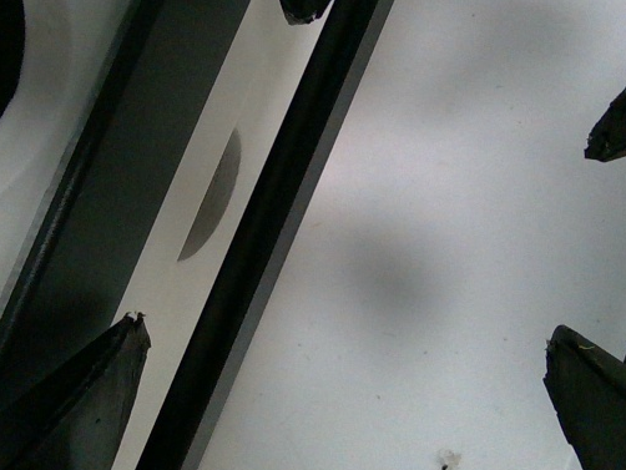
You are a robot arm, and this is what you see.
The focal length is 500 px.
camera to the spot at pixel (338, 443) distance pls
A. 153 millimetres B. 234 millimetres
B.
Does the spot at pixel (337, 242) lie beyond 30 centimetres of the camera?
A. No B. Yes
A.
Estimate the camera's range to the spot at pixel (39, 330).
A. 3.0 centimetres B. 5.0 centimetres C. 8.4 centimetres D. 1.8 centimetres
C.
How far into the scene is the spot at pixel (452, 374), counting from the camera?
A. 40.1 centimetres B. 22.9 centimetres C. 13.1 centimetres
B.
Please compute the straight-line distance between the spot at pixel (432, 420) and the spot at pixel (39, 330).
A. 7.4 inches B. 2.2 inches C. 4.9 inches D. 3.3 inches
A.
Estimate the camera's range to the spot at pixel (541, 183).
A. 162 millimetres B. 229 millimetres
B.
